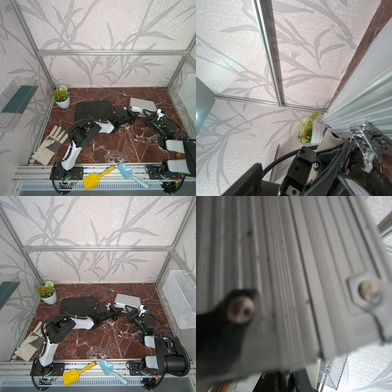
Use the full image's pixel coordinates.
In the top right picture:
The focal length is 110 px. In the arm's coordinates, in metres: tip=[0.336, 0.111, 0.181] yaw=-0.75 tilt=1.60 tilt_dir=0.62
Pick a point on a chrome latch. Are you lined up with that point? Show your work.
Chrome latch: pixel (365, 141)
Going straight down, the gripper lands at: (351, 174)
Offset right in the image ≈ 0.029 m
Offset up in the image ≈ 0.003 m
Image right, in the arm's axes = (cos(yaw), sin(yaw)) = (cos(-0.75), sin(-0.75)) = (0.732, -0.682)
Image up, in the arm's axes = (-sin(yaw), cos(yaw)) = (0.682, 0.732)
Move = offset right × image right + offset up × image up = 0.029 × (0.732, -0.682) + 0.003 × (0.682, 0.732) = (0.023, -0.018) m
Target = tip + move = (0.336, 0.111) + (0.023, -0.018) = (0.359, 0.093) m
Length of the move = √(0.023² + (-0.018)²) = 0.029 m
Lined up (within 0.02 m)? 0.029 ≥ 0.02, so no
